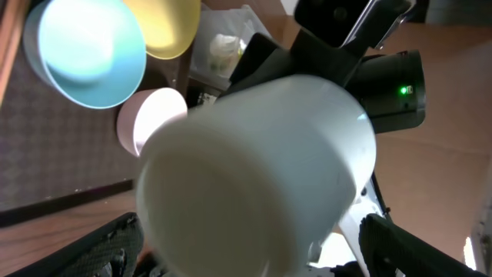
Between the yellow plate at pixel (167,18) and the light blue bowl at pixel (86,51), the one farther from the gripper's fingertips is the yellow plate.
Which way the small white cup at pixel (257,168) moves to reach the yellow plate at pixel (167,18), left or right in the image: left.
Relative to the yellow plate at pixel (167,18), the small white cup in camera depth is closer.
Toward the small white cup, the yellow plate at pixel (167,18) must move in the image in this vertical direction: down.
